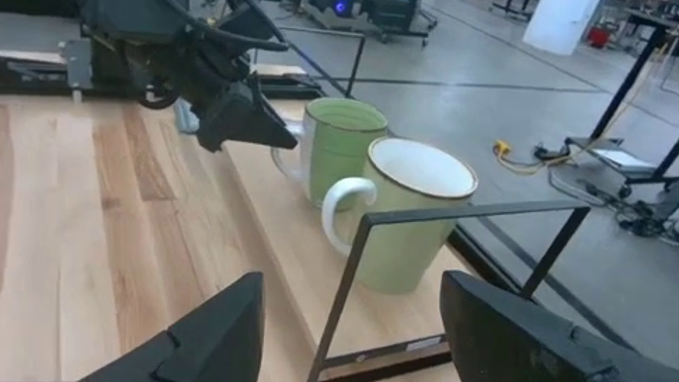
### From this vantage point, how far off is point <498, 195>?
2684 millimetres or so.

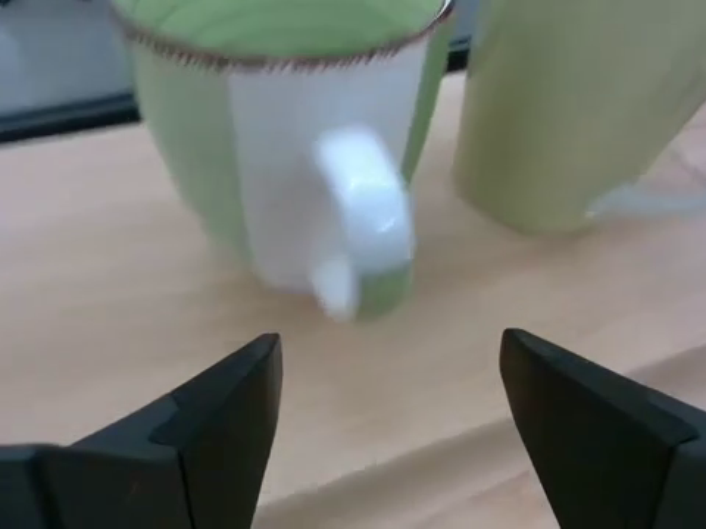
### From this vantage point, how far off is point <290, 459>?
153 millimetres or so.

